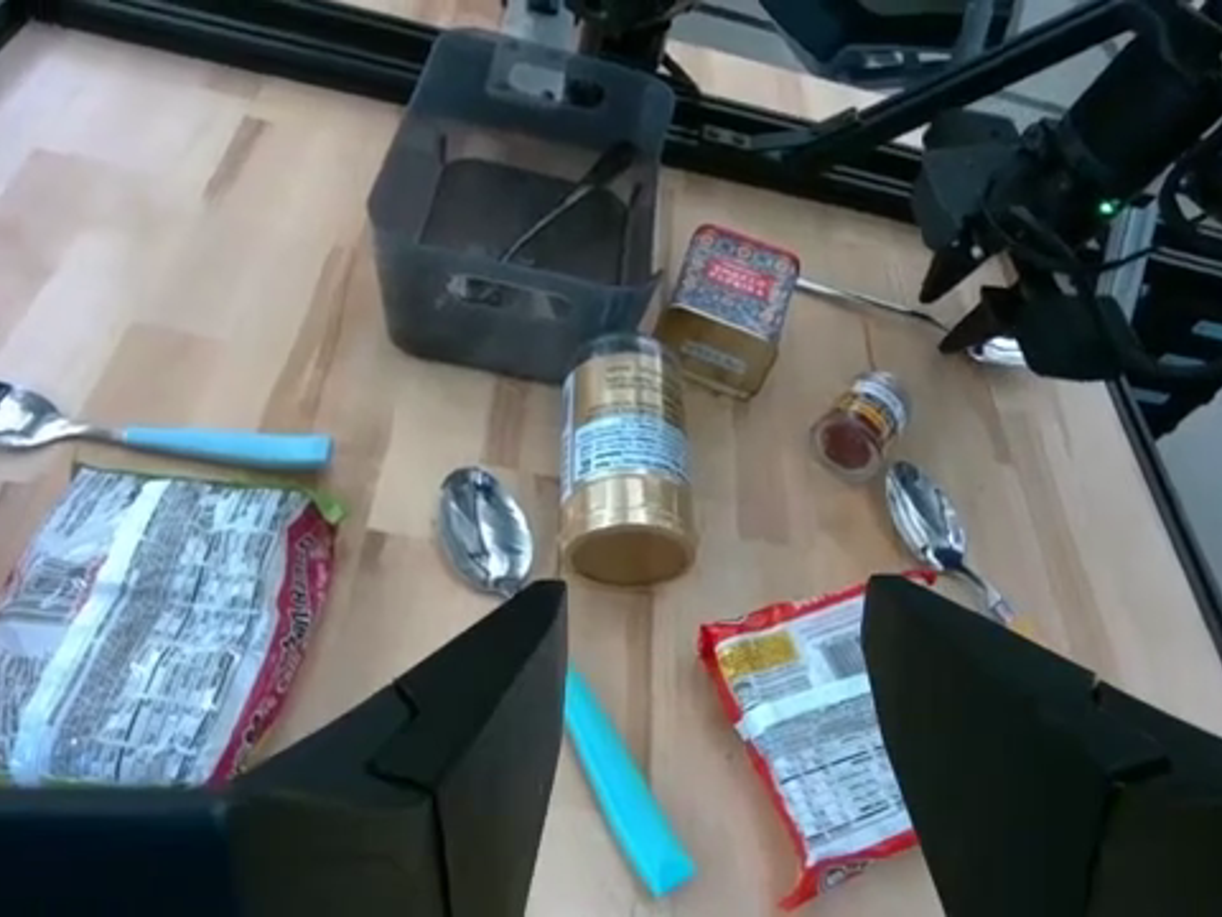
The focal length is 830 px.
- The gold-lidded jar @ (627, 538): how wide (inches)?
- roughly 2.2 inches
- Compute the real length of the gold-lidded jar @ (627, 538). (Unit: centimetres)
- roughly 11.7 centimetres
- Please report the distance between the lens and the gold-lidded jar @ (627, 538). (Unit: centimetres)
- roughly 34.4 centimetres
